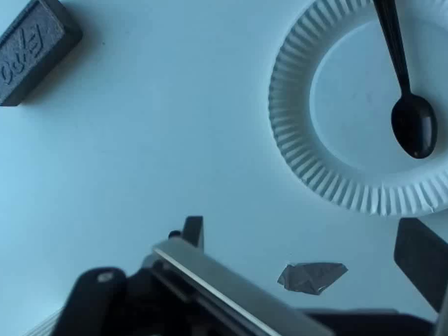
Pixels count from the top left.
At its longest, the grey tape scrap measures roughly 6.5 cm.
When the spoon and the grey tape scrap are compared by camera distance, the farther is the grey tape scrap.
